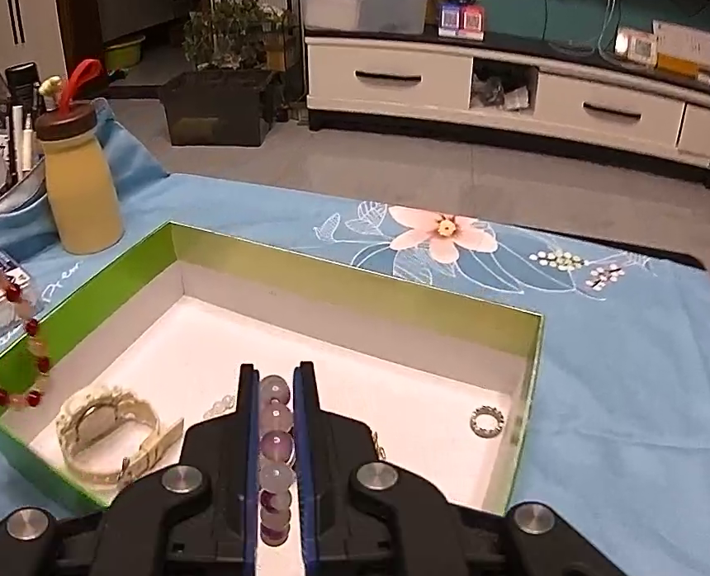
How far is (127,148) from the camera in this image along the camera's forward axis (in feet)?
1.691

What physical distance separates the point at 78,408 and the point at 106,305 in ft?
0.289

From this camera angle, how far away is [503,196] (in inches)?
61.43

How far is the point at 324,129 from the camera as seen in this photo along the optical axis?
193.6 centimetres

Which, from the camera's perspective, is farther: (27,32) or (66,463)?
(27,32)

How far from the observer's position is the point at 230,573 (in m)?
0.066

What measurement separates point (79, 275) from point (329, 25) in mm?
1552

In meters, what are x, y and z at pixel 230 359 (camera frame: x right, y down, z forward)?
(-0.088, 0.052, 0.355)

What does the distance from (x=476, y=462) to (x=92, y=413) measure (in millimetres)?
233

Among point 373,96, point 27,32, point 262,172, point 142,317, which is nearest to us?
point 142,317

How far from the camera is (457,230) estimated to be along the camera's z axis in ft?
1.646

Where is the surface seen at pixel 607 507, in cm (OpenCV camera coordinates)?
(15.9, 13.5, 26.4)

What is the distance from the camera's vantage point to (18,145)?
1.431 feet

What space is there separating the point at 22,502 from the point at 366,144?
5.698 ft

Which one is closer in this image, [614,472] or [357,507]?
[357,507]

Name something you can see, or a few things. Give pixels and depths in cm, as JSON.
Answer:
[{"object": "cream watch", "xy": [106, 430], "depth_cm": 28.3}]

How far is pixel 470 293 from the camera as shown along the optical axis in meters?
0.430

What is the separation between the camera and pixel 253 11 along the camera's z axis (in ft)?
5.742
